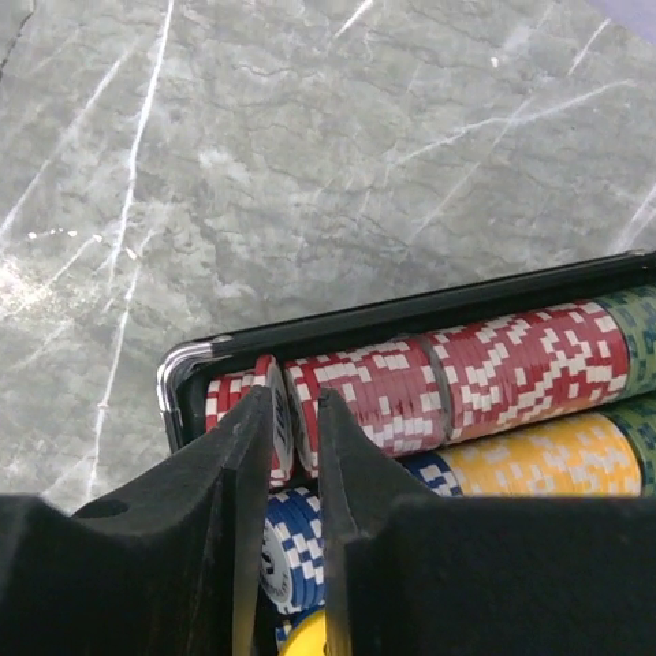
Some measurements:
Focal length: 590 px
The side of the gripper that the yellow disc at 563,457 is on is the right.
